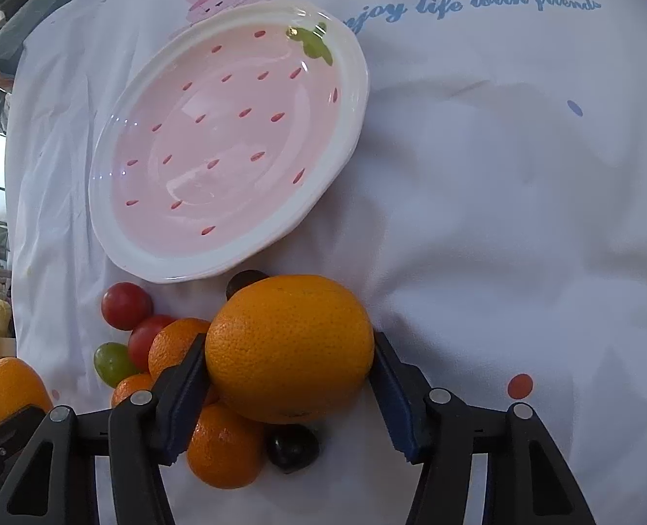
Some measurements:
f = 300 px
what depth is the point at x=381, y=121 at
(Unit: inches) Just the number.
5

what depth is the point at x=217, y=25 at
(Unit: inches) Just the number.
6

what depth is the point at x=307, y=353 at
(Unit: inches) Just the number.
3

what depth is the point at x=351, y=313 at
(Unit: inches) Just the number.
4

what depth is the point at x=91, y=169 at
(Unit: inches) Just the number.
7

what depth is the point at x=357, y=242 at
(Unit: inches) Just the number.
5

